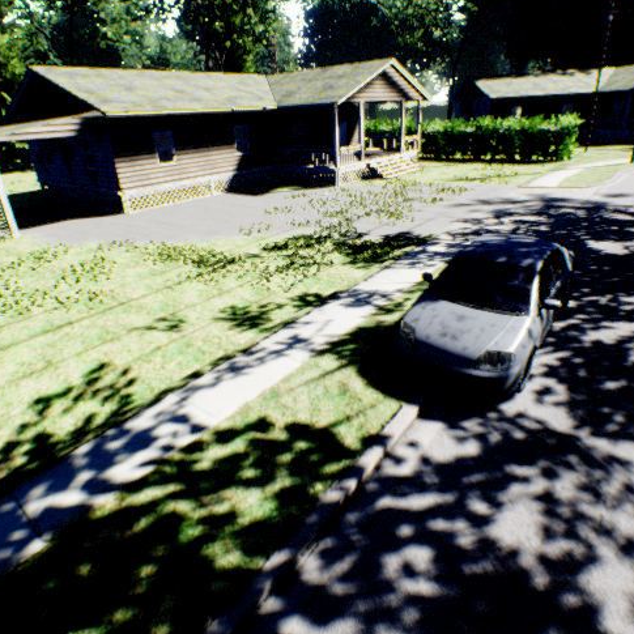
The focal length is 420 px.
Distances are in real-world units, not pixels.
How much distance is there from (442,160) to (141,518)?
3322cm

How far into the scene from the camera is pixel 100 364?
25.4ft

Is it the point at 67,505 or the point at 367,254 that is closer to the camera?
the point at 67,505

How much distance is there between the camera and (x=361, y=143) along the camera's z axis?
24096 mm

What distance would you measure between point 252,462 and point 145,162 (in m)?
18.4

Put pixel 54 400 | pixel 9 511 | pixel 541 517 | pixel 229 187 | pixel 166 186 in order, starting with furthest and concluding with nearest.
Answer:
pixel 229 187 > pixel 166 186 > pixel 54 400 > pixel 9 511 > pixel 541 517

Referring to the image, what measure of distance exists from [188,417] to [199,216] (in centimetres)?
1406

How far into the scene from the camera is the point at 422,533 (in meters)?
4.49

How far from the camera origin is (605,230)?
13236mm

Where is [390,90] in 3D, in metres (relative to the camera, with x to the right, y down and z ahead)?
(4.59, -14.21, 25.05)

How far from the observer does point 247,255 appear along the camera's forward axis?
12974 millimetres

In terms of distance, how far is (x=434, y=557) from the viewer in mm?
4263

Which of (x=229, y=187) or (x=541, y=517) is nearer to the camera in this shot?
(x=541, y=517)

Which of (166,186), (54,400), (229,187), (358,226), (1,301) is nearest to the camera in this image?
(54,400)

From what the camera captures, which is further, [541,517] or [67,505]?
[67,505]

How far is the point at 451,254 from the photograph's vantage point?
11.8 m

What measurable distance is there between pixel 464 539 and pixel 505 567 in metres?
0.41

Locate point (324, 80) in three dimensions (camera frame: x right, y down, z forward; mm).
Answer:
(473, -14387, 24206)

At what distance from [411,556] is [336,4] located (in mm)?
81612

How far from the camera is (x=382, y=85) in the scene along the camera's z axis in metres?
24.3

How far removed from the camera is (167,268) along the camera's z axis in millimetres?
12260

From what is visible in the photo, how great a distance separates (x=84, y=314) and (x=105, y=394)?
12.0ft

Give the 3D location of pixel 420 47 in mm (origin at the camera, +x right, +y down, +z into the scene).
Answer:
(14287, -37315, 54741)
